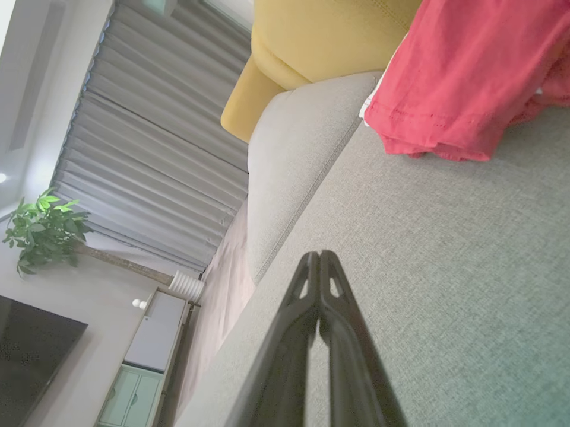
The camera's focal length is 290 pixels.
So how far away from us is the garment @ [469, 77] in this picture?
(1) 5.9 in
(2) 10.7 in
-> 1
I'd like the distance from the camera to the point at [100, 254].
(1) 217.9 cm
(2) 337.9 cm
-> 2
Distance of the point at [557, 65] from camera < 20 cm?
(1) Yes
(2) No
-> 1
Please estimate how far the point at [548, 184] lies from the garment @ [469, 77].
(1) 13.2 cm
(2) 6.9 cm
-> 2
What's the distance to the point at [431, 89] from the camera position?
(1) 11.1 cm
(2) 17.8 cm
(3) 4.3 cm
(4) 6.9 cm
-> 2
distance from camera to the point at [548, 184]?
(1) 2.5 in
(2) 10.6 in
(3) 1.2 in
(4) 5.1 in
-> 4
